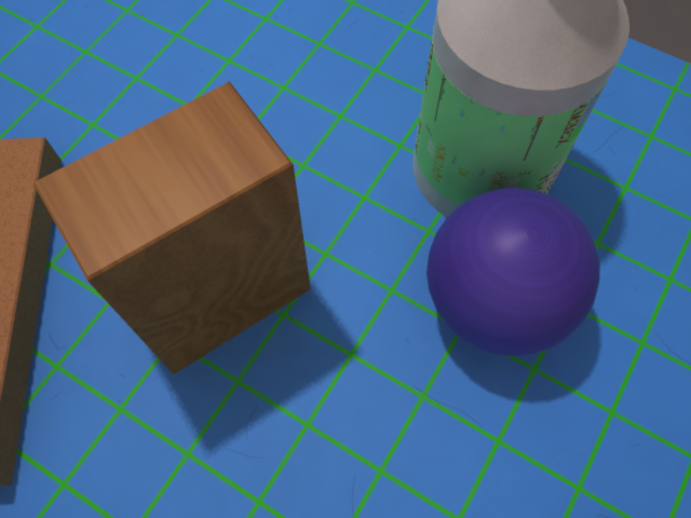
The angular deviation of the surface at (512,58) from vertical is 37 deg.
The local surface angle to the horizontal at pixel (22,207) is 0 deg.
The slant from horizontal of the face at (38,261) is 90 deg.
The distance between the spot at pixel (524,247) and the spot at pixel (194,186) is 11.5 centimeters.
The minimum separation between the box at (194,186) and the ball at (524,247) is 4.9 centimeters.
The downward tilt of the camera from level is 65 deg.
